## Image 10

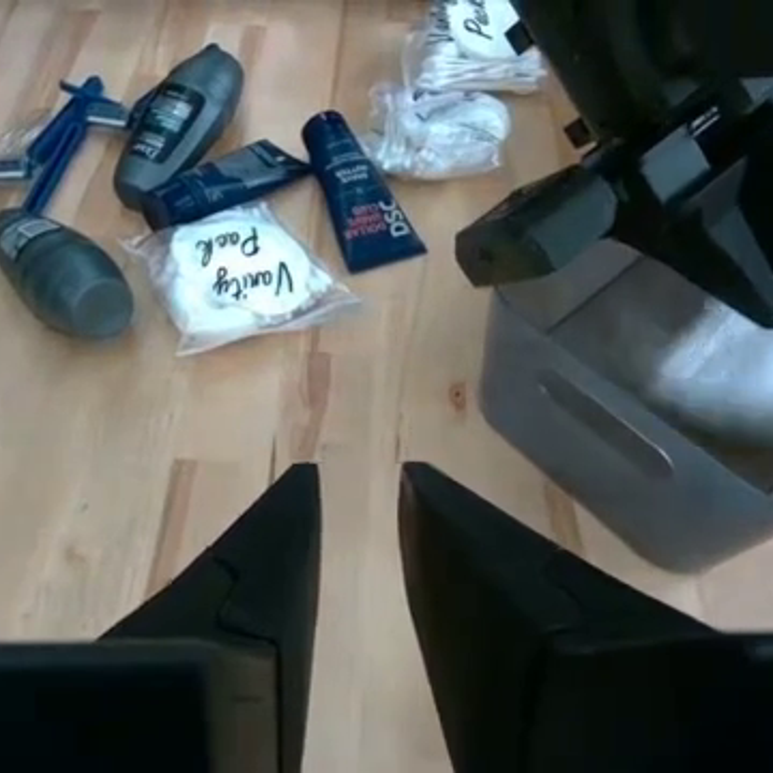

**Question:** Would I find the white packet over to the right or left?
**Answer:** Left

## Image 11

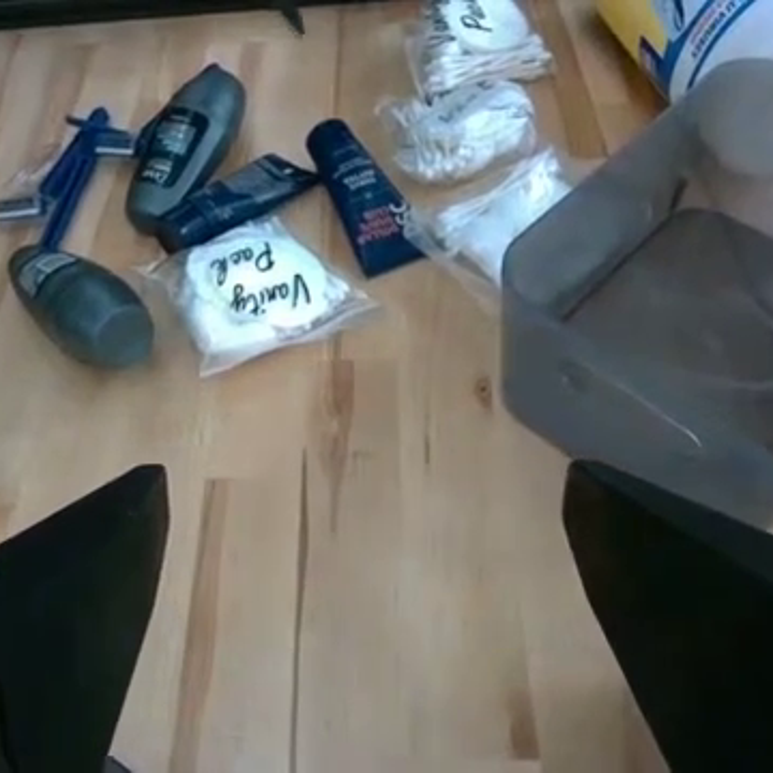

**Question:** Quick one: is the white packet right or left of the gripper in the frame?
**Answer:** Left

